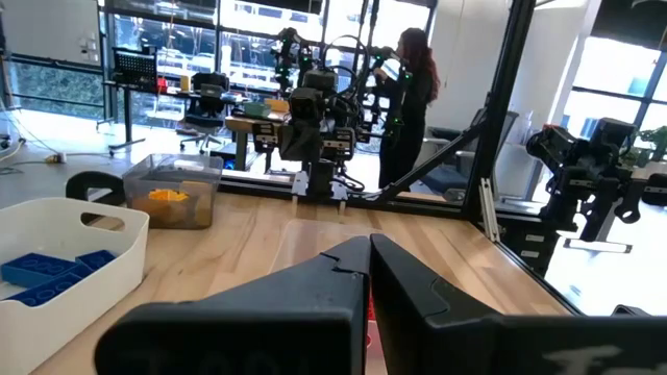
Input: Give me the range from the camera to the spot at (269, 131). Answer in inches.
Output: 23.9 inches
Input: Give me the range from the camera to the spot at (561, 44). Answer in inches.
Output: 147.0 inches
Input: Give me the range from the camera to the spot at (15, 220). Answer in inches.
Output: 14.3 inches
